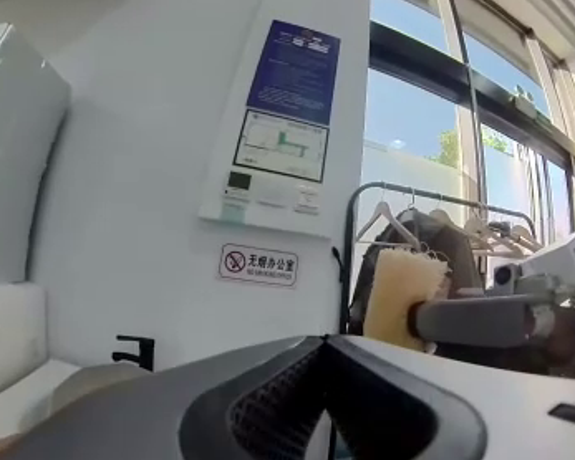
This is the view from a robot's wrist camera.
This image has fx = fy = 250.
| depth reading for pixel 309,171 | 81.5 centimeters |
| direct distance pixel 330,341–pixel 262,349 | 3.0 centimeters |
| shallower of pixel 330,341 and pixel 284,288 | pixel 330,341 |
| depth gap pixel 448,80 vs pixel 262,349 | 122.9 centimeters |
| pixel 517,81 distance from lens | 176.2 centimeters |
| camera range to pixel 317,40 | 87.1 centimeters |
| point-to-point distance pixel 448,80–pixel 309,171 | 142.2 centimeters |
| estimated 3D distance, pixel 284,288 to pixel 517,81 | 323.8 centimeters |
